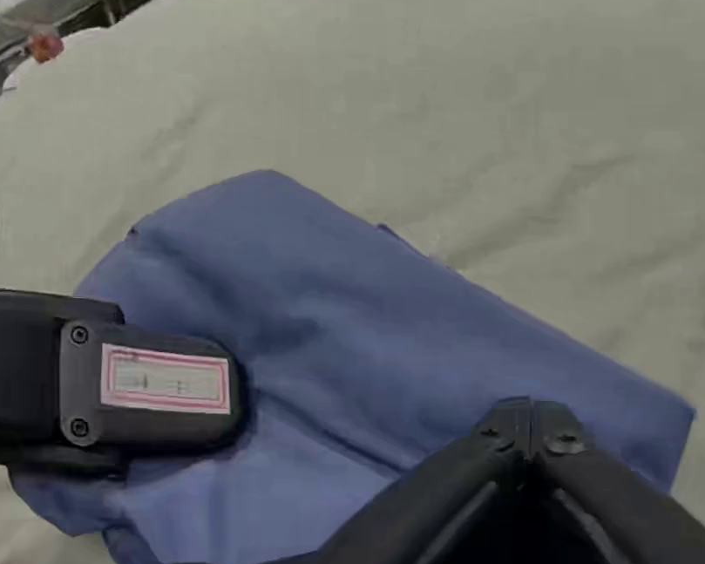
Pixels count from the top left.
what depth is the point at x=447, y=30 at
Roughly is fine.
Approximately 50 centimetres

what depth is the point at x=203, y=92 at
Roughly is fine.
Approximately 52 centimetres

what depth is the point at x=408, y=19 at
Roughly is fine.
Approximately 55 centimetres

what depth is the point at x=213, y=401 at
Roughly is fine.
Approximately 21 centimetres

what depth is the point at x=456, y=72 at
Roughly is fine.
Approximately 42 centimetres

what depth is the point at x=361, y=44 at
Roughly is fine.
Approximately 51 centimetres

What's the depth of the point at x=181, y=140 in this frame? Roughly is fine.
Approximately 45 centimetres

